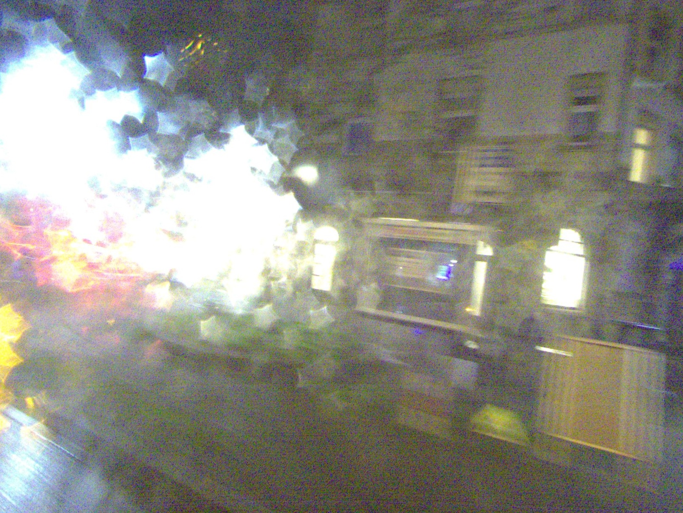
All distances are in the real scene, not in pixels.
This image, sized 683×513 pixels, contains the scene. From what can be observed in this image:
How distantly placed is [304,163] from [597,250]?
11.6 m

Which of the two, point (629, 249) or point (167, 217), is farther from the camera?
point (629, 249)

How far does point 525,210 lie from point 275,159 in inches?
341

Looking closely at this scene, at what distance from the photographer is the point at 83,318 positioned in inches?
285

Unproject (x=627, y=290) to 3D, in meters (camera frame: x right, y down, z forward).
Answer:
(10.11, 1.17, 15.50)

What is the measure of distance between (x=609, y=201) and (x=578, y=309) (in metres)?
3.71

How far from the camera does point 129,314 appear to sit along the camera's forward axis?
8100 mm

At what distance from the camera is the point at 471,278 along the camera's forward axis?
14.6ft

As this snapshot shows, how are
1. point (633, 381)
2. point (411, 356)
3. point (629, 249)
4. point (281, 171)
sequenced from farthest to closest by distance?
1. point (629, 249)
2. point (411, 356)
3. point (281, 171)
4. point (633, 381)

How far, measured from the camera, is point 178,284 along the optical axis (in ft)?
50.6

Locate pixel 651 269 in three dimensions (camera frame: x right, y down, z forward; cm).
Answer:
(1098, 45, 1561)

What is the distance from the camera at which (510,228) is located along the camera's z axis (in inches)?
508

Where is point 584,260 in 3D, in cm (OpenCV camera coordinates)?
(793, 14, 1425)

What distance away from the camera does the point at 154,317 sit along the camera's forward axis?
738cm

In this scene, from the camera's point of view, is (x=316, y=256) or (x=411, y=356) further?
(x=316, y=256)

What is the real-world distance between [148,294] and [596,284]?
13.9m

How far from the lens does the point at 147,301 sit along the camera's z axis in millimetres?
10262

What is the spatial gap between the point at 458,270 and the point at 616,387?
65.3 inches

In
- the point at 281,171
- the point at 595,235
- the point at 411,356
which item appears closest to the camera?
the point at 281,171

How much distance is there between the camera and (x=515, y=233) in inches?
504

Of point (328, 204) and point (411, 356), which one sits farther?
point (328, 204)

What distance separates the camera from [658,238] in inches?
611

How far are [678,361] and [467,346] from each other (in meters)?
11.1
